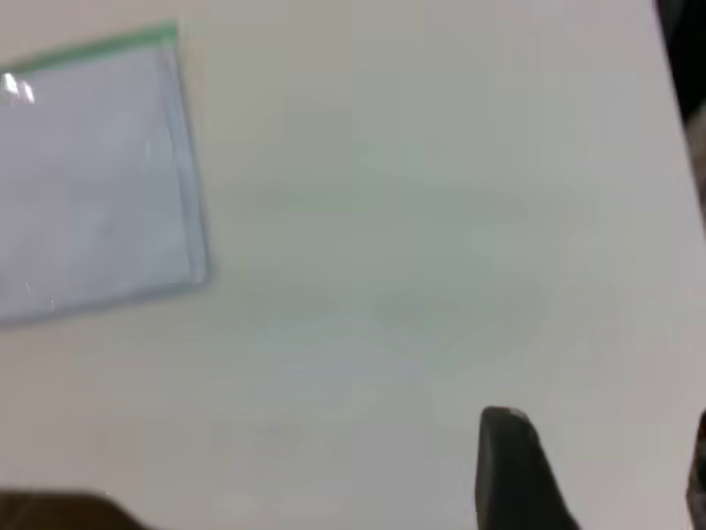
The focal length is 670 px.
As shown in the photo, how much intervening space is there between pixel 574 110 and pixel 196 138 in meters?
0.30

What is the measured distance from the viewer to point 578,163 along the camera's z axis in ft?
1.69

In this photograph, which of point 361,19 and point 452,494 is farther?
point 361,19

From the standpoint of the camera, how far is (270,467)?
0.45m

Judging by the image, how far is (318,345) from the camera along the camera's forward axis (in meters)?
0.48

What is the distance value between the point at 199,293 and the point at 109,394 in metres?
0.09

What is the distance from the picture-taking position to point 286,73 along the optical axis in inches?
22.13

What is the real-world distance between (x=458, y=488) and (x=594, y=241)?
203 millimetres

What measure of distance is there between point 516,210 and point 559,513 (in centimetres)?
43.7

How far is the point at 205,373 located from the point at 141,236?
12.1 centimetres

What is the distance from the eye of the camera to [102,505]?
1.441 feet

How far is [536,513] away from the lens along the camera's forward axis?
0.09m

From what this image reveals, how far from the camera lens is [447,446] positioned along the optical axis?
17.78 inches

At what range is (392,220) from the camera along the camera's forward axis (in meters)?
0.51

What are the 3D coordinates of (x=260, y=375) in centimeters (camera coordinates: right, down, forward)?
(-6.1, 7.4, 47.4)

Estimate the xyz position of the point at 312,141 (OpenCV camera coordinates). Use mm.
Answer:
(-27, -103, 538)

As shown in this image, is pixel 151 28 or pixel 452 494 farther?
pixel 151 28

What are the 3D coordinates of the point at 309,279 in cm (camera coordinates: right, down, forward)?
(-2.8, 0.7, 49.8)

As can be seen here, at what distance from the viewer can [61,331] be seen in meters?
0.49

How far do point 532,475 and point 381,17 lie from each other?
540 millimetres

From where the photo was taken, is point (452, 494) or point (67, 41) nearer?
point (452, 494)
